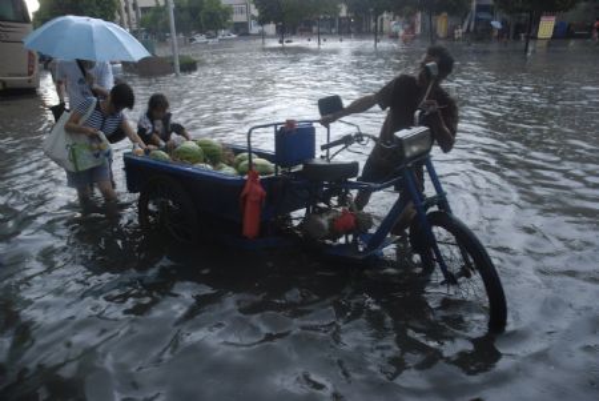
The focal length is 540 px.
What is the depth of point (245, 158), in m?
5.22
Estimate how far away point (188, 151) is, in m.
5.17
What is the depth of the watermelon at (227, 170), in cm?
494.9
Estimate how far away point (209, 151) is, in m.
5.34
